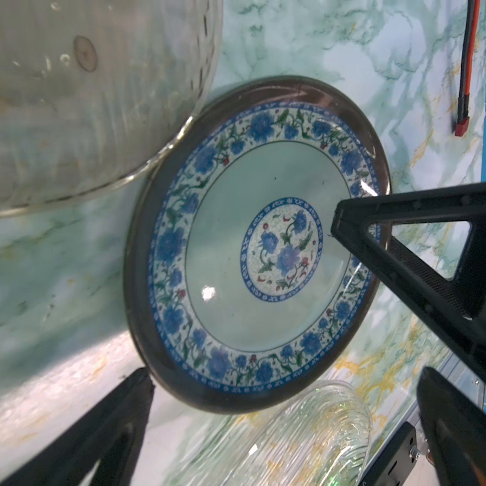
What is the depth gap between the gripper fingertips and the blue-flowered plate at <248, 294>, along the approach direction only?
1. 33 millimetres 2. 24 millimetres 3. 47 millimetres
3
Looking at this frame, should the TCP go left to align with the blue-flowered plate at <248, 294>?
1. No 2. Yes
2
